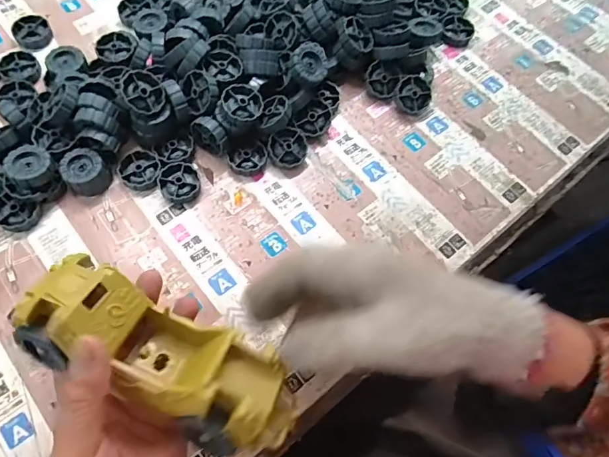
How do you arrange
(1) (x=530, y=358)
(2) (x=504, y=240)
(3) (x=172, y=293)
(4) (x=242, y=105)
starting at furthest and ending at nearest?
(2) (x=504, y=240), (4) (x=242, y=105), (3) (x=172, y=293), (1) (x=530, y=358)

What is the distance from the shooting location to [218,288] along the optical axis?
1.192ft

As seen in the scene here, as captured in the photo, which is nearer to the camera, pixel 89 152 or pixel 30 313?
pixel 30 313

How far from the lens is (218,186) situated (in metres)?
0.405

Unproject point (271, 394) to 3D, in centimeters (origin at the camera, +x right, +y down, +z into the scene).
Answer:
(-2.0, 9.6, 23.8)

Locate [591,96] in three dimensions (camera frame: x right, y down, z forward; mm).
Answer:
(325, -149, 500)

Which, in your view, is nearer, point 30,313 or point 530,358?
point 30,313

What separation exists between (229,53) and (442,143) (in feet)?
0.788

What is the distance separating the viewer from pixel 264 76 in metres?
0.415

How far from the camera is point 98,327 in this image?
0.228 meters

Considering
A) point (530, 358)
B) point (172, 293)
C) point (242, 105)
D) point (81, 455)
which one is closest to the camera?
point (81, 455)

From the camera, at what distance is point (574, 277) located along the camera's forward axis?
1.010 m

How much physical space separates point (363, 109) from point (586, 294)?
0.849 m

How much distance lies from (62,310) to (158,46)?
30.8 centimetres

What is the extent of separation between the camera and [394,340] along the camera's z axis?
0.232 m

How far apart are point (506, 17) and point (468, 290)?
44.0 centimetres

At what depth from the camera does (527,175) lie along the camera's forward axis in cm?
44.6

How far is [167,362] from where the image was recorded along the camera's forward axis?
263 millimetres

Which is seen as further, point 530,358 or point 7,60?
point 7,60

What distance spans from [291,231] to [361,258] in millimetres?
148

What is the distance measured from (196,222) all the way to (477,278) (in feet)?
0.805

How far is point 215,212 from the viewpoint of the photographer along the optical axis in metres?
0.394

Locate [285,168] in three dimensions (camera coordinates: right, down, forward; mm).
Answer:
(-20, -59, 413)
